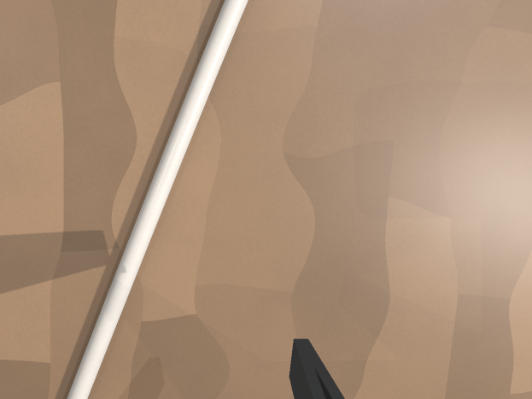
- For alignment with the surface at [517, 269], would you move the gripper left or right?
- right
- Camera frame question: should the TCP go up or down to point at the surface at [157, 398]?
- down
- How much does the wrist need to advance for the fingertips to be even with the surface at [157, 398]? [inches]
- 1.6 in
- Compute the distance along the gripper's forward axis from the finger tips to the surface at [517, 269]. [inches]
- 2.1 in
